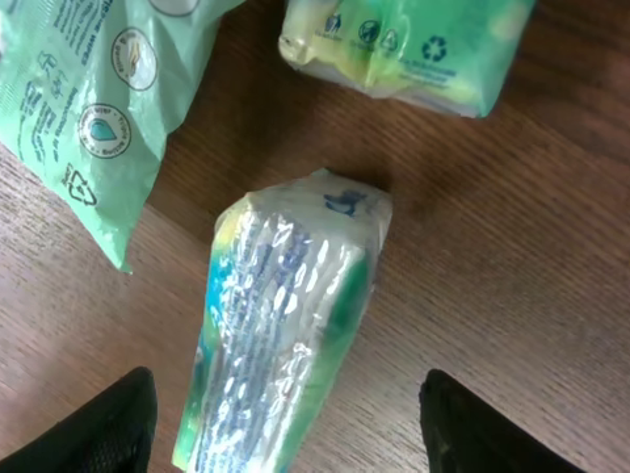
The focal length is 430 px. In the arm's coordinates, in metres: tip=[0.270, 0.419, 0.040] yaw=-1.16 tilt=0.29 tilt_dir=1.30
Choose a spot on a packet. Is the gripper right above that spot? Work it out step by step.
Packet: pixel (419, 51)
Going straight down, the gripper lands at: (285, 391)
Gap right in the image: about 0.024 m
Gap up in the image: about 0.072 m
Image right, in the arm's axes = (cos(yaw), sin(yaw)) = (cos(-1.16), sin(-1.16)) = (0.399, -0.917)
Image up, in the arm's axes = (-sin(yaw), cos(yaw)) = (0.917, 0.399)
Move = gap right * image right + gap up * image up = 0.024 * (0.399, -0.917) + 0.072 * (0.917, 0.399) = (0.076, 0.007) m
Target = tip + move = (0.270, 0.419) + (0.076, 0.007) = (0.346, 0.426) m
Length of the move = sqrt(0.076^2 + 0.007^2) = 0.076 m
Lined up (within 0.02 m)? 0.076 >= 0.02, so no
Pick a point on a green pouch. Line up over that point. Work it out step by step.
Green pouch: pixel (75, 72)
Going straight down, the gripper lands at: (285, 391)
Gap right in the image: about -0.060 m
Gap up in the image: about 0.071 m
Image right, in the arm's axes = (cos(yaw), sin(yaw)) = (cos(-1.16), sin(-1.16)) = (0.399, -0.917)
Image up, in the arm's axes = (-sin(yaw), cos(yaw)) = (0.917, 0.399)
Move = gap right * image right + gap up * image up = -0.060 * (0.399, -0.917) + 0.071 * (0.917, 0.399) = (0.041, 0.083) m
Target = tip + move = (0.270, 0.419) + (0.041, 0.083) = (0.311, 0.502) m
Length of the move = sqrt(0.041^2 + 0.083^2) = 0.093 m
Already lined up (within 0.02 m)? 0.093 >= 0.02, so no
